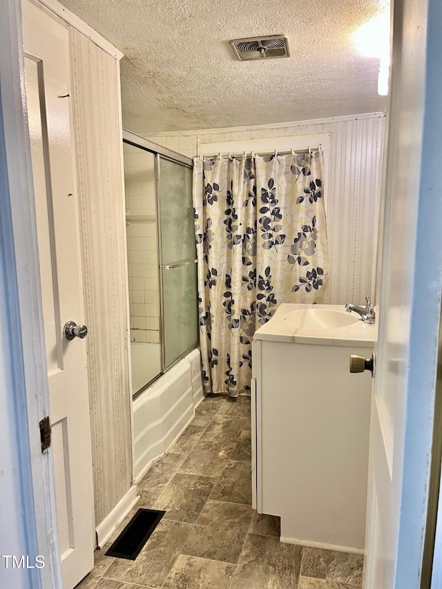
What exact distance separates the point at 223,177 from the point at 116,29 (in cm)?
165

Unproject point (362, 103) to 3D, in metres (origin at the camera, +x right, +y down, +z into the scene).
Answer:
(0.91, -1.23, 2.69)

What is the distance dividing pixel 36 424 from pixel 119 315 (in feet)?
3.87

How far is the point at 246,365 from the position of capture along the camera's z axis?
11.2 ft

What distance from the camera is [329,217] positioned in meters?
3.10

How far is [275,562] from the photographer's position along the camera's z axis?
5.80ft

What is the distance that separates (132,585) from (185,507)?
1.69ft

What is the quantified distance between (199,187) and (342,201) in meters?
1.11

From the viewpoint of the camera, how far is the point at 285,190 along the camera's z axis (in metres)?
3.13

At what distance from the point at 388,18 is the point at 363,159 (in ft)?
4.50

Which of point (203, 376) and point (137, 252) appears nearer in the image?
point (137, 252)

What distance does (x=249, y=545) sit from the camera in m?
1.86

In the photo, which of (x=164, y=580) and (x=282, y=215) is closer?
(x=164, y=580)

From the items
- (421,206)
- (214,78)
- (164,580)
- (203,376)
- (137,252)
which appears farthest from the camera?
(203,376)

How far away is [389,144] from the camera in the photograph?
2.88ft

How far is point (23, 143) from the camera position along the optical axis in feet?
2.50

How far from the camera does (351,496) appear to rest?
5.90 ft

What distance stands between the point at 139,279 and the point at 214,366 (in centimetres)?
110

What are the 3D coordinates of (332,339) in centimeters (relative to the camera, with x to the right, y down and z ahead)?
(46, 19, 173)

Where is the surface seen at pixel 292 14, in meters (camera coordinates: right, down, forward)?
(0.27, -1.07, 1.60)

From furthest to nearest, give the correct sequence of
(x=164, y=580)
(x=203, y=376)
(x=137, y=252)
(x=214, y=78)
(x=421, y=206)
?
(x=203, y=376), (x=137, y=252), (x=214, y=78), (x=164, y=580), (x=421, y=206)

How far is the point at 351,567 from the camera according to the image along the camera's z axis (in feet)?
5.68

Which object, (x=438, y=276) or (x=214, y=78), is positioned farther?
(x=214, y=78)
